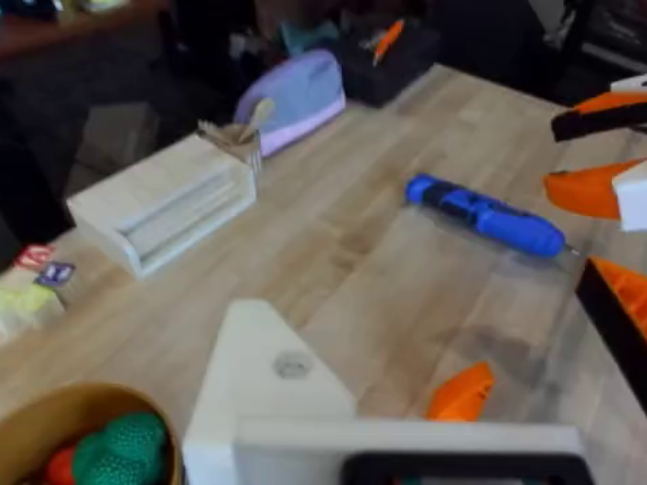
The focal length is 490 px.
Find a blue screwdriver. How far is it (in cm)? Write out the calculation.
Position in the image: (500, 222)
Opposite edges: (485, 235), (498, 201)
Span in pixels = sqrt((498 - 485)**2 + (235 - 201)**2) = 36 px
True span ~ 4.5 cm
Distance = focal length * true span / span in pixels = 490 * 4.5 / 36 = 61.2 cm
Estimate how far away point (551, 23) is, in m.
1.891
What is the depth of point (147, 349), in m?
0.492
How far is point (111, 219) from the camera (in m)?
0.544
